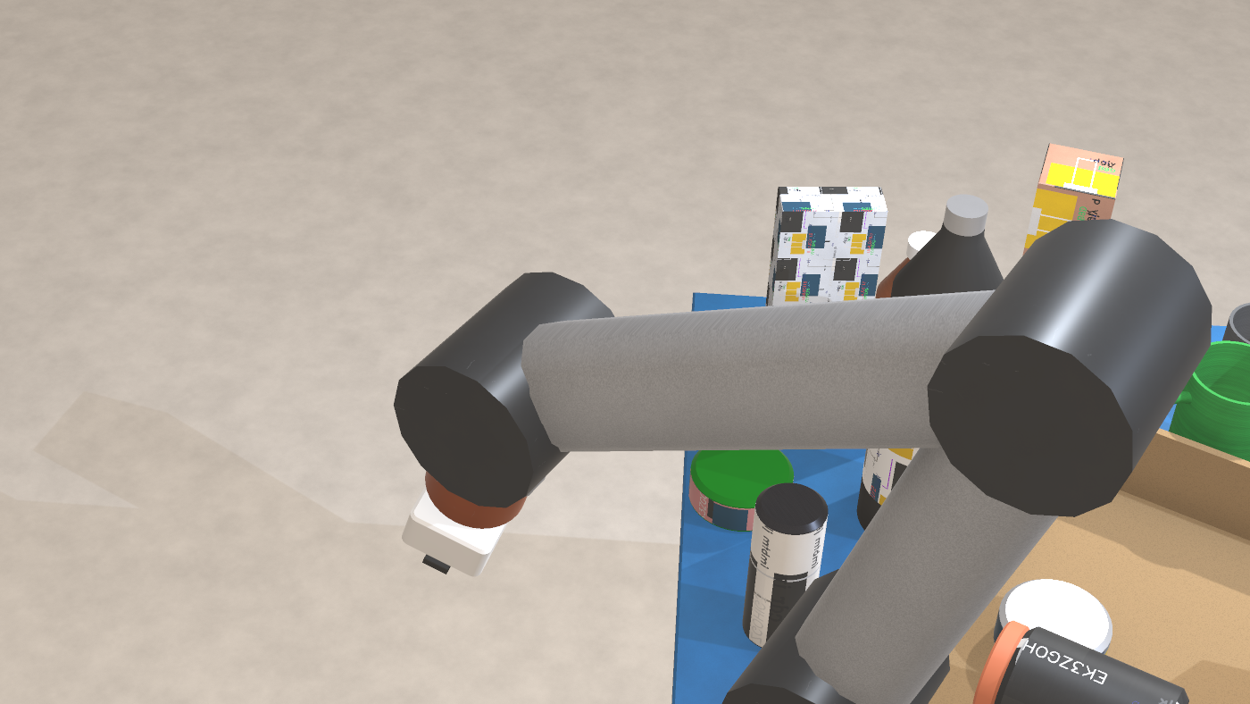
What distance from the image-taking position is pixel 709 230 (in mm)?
3329

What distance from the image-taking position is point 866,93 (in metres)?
3.717

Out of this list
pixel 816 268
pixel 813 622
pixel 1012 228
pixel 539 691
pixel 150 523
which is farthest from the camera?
pixel 1012 228

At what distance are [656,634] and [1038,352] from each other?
5.853ft

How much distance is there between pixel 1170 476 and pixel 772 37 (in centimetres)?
249.5

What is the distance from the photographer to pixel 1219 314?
3.190 meters

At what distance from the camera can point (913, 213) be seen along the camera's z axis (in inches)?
133.68

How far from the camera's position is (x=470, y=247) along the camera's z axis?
128.59 inches

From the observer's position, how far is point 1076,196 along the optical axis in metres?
1.556

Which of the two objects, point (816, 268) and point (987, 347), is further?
point (816, 268)

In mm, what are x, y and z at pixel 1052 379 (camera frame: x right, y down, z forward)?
(197, 13, 845)

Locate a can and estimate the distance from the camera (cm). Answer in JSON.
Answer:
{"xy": [734, 484], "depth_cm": 148.8}

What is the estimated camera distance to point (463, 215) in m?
3.339

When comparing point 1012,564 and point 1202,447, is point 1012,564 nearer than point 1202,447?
Yes

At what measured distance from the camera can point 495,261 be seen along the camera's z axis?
3236 millimetres

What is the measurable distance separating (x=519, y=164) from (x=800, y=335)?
254.5 centimetres

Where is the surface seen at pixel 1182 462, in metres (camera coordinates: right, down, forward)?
(0.455, 0.090, 1.496)

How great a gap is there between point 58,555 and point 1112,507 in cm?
167.1
